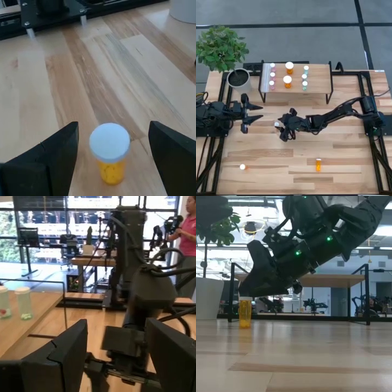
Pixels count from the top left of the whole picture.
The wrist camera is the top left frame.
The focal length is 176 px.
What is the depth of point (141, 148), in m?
0.171
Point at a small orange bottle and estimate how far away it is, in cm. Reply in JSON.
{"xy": [109, 153], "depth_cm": 10.8}
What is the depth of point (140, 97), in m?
0.215
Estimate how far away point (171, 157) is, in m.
0.078
